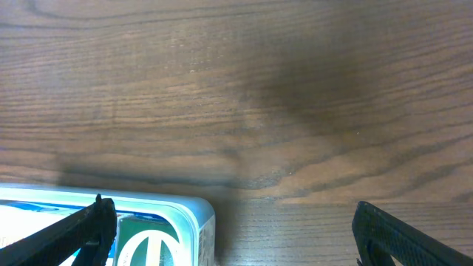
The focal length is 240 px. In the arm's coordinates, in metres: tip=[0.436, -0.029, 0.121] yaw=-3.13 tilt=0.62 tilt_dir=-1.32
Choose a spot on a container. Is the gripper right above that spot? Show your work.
Container: pixel (166, 222)
Going straight down, the gripper lands at: (258, 193)
Error right in the image: about -0.064 m
Error up in the image: about -0.018 m
Image right, in the arm's axes = (cos(yaw), sin(yaw)) = (cos(-3.13), sin(-3.13)) = (-1.000, -0.012)
Image up, in the arm's axes = (-sin(yaw), cos(yaw)) = (0.012, -1.000)
Move = error right * image right + error up * image up = -0.064 * (-1.000, -0.012) + (-0.018) * (0.012, -1.000) = (0.064, 0.019) m
Target = tip + move = (0.436, -0.029) + (0.064, 0.019) = (0.500, -0.010) m
Distance to move = sqrt(0.064^2 + 0.019^2) = 0.067 m
Lined up (within 0.02 m)? 0.067 >= 0.02, so no
